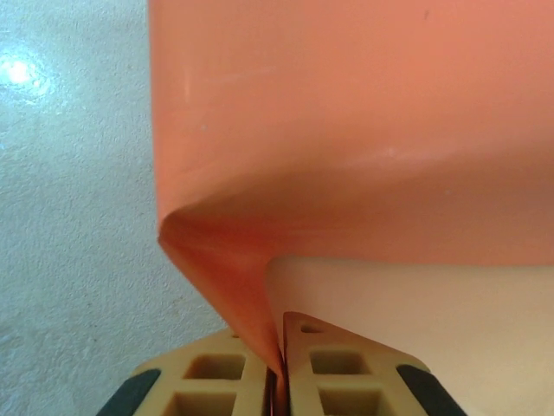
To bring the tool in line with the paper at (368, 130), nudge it right.
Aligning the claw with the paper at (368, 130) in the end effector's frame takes 3.3cm to the right and 4.3cm up.
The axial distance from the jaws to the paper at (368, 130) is 5.2cm.
